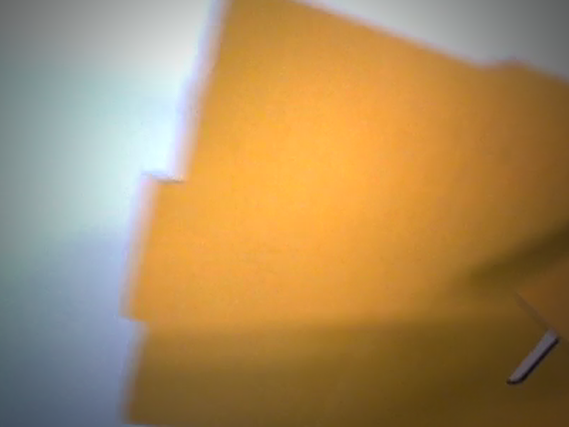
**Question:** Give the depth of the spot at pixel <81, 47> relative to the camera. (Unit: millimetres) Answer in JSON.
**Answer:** {"answer_mm": 239}

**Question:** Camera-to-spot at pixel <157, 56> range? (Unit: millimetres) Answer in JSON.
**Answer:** {"answer_mm": 244}

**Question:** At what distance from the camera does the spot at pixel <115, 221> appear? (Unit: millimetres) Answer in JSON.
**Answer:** {"answer_mm": 207}

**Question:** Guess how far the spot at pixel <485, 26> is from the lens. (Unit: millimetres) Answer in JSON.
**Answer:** {"answer_mm": 291}

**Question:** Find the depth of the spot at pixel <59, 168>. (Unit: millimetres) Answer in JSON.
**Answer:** {"answer_mm": 213}

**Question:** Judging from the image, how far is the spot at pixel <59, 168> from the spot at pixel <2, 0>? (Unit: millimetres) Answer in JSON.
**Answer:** {"answer_mm": 83}

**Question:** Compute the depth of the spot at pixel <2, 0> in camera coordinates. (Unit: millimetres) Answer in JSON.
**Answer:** {"answer_mm": 242}

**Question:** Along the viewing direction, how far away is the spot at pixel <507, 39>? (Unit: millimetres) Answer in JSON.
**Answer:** {"answer_mm": 290}

